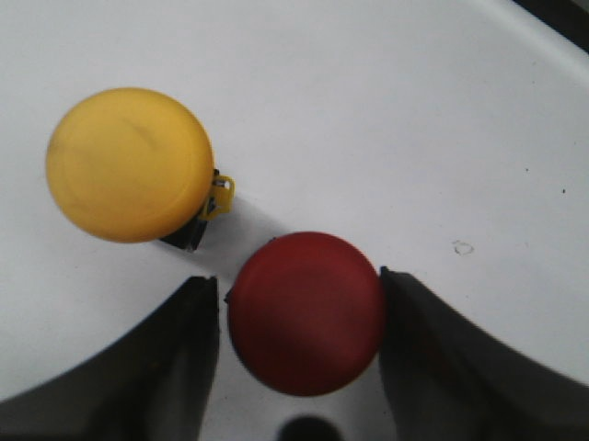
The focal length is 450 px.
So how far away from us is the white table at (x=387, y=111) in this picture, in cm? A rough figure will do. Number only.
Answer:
20
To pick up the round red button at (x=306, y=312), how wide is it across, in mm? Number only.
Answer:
38
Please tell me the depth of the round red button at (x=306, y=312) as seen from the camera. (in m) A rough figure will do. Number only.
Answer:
0.10
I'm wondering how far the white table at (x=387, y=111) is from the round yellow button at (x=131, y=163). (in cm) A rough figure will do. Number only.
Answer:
13
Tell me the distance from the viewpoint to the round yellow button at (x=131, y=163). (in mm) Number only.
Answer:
106
